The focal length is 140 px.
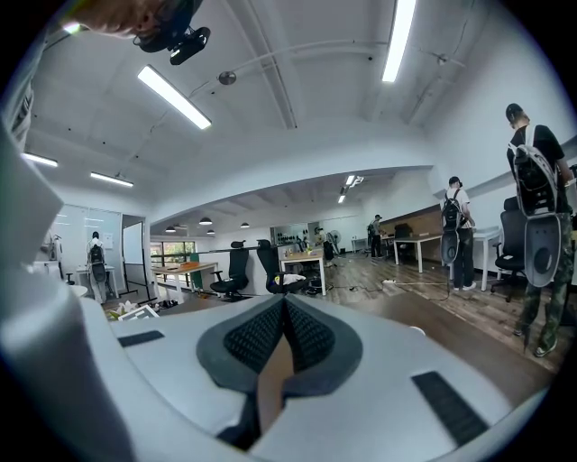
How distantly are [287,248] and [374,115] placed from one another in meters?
3.29

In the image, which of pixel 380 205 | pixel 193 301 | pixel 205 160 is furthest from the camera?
pixel 380 205

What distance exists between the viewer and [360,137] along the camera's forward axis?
2.15m

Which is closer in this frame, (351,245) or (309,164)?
(309,164)

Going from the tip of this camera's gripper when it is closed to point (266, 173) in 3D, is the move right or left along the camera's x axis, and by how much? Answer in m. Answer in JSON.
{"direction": "left", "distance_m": 0.394}

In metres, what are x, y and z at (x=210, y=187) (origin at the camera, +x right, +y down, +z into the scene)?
(-1.813, -0.979, 2.928)

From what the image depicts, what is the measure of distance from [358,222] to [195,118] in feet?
18.11

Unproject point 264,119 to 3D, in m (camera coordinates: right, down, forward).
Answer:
(-0.456, -2.261, 2.368)

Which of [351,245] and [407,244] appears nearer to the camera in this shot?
[407,244]

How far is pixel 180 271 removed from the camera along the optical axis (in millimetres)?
1829

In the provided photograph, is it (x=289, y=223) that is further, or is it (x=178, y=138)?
(x=289, y=223)

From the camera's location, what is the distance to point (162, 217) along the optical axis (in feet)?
11.21

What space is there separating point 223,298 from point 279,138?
11.558 ft

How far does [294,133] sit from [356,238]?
4228mm

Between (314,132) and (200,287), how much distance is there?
4.17 metres

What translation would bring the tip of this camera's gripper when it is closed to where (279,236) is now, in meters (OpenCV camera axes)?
(-0.250, 0.279, 5.121)

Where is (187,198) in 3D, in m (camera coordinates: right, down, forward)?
(-2.661, -0.784, 3.126)

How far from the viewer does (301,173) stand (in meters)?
2.41

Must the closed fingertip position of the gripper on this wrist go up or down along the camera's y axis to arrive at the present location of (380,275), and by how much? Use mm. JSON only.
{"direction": "down", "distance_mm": 1072}

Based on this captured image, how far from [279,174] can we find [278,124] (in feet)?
4.06

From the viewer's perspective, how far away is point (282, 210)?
5.11 m

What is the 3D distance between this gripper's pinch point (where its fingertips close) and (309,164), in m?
2.63

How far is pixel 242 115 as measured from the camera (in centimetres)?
219.5

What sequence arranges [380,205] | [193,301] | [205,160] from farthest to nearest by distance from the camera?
[380,205] > [205,160] > [193,301]

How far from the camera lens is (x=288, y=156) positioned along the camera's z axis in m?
2.49

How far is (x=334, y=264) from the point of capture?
4.69 meters

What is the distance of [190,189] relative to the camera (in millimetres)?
3112
